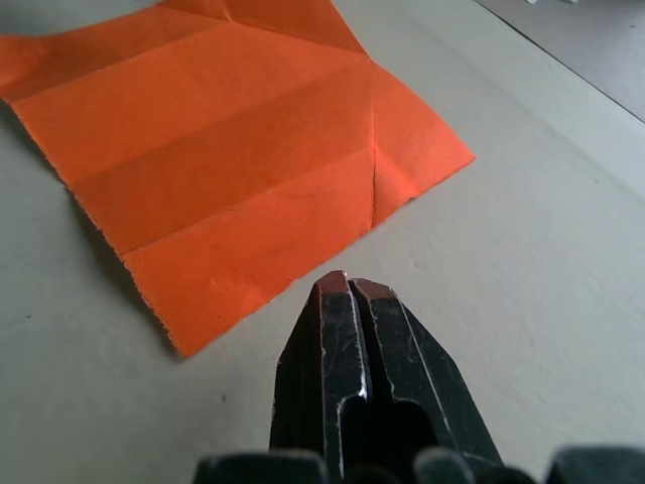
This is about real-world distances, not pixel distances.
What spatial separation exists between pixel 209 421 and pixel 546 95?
0.719 ft

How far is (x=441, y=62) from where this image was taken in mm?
202

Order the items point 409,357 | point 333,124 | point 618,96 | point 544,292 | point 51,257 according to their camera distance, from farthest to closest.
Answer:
1. point 618,96
2. point 333,124
3. point 544,292
4. point 51,257
5. point 409,357

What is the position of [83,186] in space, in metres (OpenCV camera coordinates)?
(-0.084, -0.018, 0.136)

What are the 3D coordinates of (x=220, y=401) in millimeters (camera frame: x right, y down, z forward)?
(-28, 44, 107)

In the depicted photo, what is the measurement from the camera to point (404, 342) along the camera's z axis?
0.068 meters

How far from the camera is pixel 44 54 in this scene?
16.1 centimetres

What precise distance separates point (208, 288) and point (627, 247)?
0.170 m

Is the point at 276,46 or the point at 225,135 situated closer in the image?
the point at 225,135

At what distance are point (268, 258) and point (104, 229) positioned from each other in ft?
0.180

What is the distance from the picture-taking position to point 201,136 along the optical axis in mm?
155

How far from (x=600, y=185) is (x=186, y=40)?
203mm

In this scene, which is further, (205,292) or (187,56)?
(187,56)

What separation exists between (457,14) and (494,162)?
4.35 inches

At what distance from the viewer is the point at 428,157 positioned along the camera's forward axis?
168 mm

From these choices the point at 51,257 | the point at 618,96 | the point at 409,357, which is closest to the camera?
the point at 409,357

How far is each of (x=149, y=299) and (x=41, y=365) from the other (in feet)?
0.102

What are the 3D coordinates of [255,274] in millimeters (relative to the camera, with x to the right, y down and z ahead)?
(-22, 12, 130)

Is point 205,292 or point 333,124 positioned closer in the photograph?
point 205,292

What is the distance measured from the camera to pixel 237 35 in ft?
0.618

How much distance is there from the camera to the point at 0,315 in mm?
107

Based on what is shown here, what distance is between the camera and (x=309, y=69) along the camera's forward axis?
0.610ft

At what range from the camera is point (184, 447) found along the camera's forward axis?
10.0 cm
